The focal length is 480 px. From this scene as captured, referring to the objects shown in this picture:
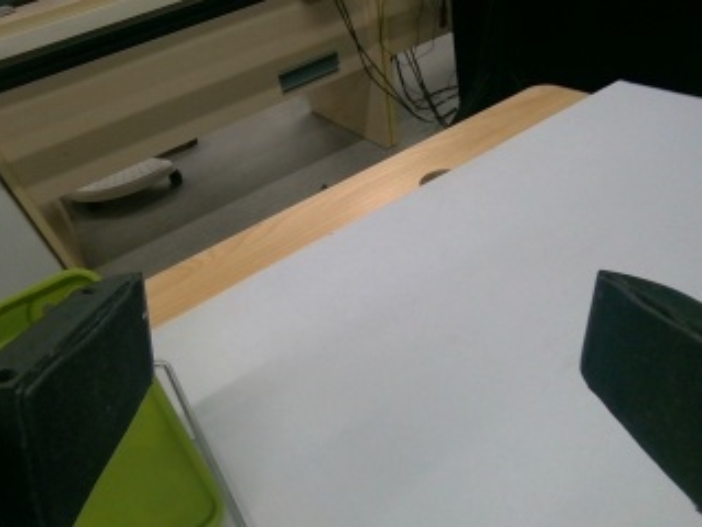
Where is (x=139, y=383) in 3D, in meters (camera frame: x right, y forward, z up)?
(-0.039, 0.084, -0.022)

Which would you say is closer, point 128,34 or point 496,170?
point 496,170

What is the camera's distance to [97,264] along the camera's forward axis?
60.69 inches

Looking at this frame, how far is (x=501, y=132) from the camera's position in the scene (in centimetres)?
55.2

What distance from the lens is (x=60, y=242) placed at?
1.304m

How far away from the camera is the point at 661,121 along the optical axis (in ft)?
1.588

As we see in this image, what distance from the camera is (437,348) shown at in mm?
321

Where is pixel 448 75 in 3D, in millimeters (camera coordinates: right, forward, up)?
(362, 1813, 704)

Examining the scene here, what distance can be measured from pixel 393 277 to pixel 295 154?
1589mm

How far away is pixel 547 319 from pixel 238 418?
21.3cm

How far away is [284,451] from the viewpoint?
0.915 feet

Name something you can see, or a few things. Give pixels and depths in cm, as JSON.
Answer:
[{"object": "case", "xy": [143, 484], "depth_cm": 23.4}]

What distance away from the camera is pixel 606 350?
0.297ft

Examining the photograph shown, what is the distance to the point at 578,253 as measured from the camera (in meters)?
0.368

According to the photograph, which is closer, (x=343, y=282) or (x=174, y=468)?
(x=174, y=468)

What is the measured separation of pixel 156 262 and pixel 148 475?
1.371 m

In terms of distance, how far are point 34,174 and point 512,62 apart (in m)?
1.358

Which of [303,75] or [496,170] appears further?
[303,75]
